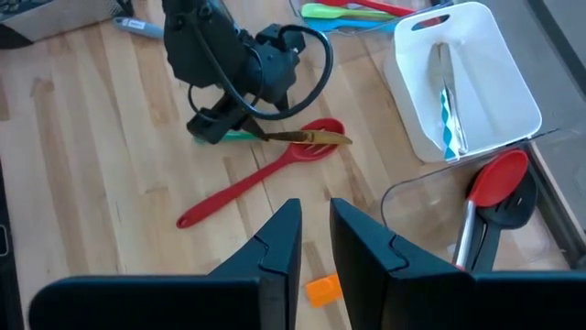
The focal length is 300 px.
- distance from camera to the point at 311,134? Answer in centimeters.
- about 42.7 cm
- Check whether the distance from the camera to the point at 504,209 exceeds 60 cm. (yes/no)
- no
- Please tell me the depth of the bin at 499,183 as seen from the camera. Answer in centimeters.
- about 39.3 cm
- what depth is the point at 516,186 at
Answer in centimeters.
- about 40.5 cm
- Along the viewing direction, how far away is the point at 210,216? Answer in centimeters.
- about 42.3 cm
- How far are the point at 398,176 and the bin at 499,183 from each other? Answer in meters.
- about 0.127 m
